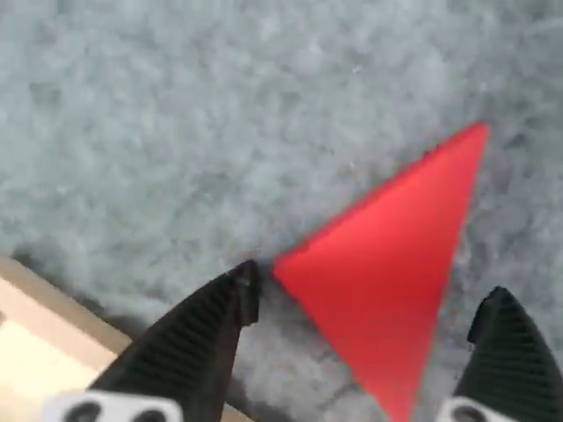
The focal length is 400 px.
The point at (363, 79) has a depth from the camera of 10.4 centimetres.
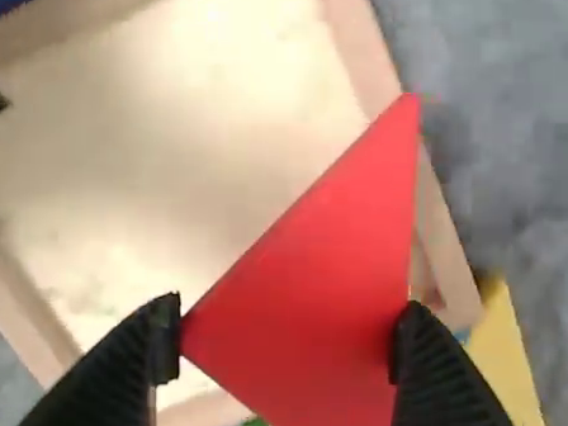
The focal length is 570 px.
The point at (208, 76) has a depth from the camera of 14.5 centimetres.
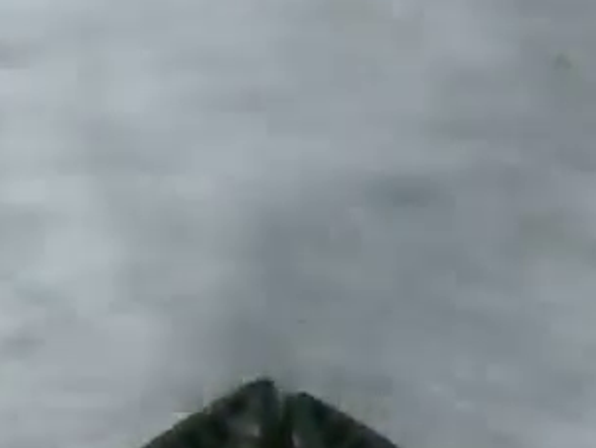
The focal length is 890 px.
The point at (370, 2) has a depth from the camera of 11.4 centimetres.
